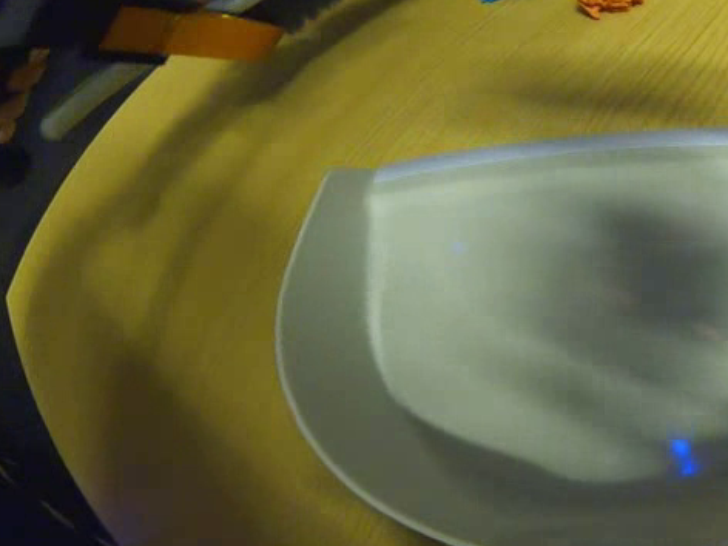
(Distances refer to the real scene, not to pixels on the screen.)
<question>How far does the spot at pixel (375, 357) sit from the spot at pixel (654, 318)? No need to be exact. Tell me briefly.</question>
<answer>Somewhere around 98 millimeters.</answer>
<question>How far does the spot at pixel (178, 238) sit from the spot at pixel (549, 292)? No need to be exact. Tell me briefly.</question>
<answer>Somewhere around 232 millimeters.</answer>
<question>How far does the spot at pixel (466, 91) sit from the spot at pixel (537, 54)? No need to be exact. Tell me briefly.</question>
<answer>Somewhere around 40 millimeters.</answer>
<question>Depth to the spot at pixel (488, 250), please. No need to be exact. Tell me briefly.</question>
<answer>Approximately 164 millimeters.</answer>
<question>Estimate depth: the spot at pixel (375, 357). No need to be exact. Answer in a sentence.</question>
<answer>I'd estimate 177 millimeters.</answer>
